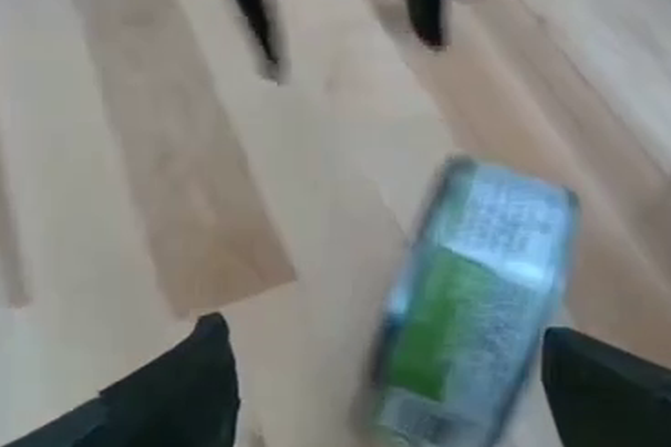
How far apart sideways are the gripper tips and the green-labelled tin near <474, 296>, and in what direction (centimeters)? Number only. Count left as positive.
-1.9
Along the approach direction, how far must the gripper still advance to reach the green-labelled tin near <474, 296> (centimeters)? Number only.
2.5
